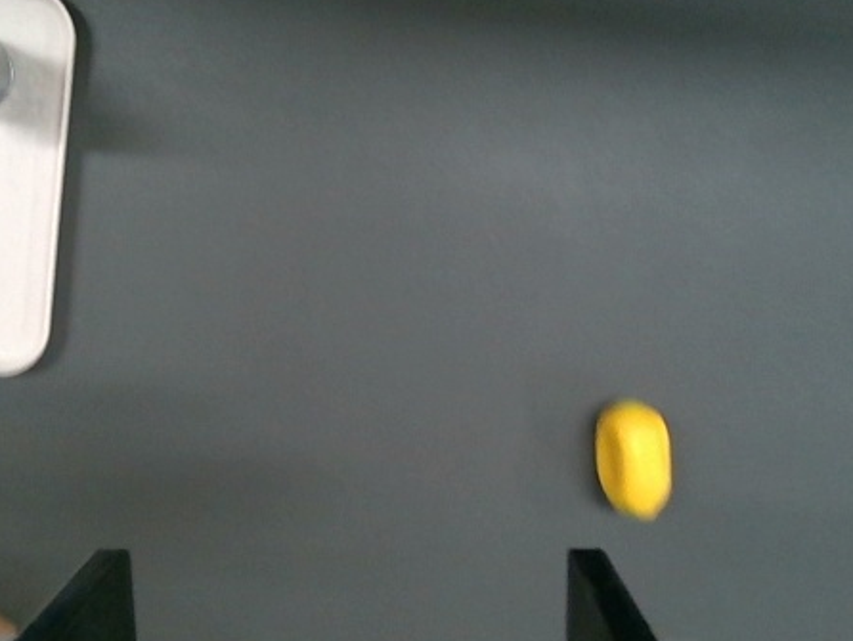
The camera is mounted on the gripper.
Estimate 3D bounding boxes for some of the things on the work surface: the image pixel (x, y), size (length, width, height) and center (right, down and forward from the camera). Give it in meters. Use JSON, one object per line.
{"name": "yellow oval object", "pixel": [632, 439], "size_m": [0.081, 0.047, 0.044], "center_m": [0.147, 0.099, 0.549]}

